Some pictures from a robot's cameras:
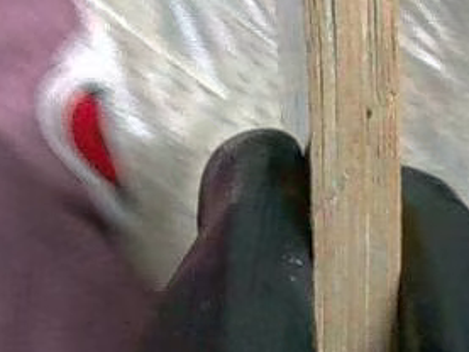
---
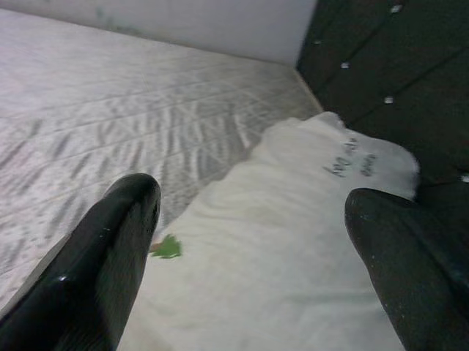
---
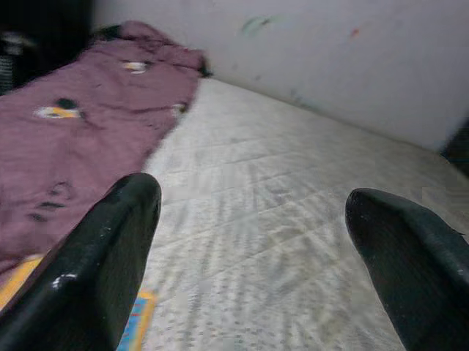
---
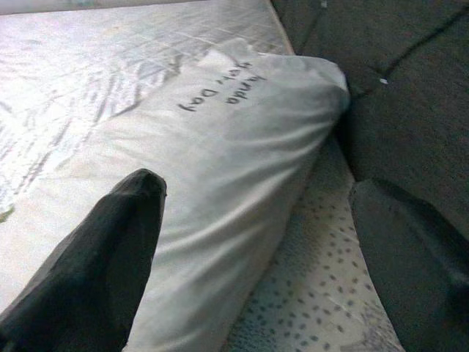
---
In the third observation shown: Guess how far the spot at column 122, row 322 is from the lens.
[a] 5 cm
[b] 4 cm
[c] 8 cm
c
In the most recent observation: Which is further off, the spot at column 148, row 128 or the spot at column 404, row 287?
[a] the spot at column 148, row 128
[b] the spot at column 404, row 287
a
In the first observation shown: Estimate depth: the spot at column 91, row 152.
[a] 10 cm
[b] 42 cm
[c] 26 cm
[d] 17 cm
c
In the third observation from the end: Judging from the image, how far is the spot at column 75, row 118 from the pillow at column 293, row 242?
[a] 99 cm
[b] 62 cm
b
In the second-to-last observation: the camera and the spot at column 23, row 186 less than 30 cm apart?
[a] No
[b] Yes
a
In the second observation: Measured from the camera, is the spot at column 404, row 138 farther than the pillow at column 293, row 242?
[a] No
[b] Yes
b
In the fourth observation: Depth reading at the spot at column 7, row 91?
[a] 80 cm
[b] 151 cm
a
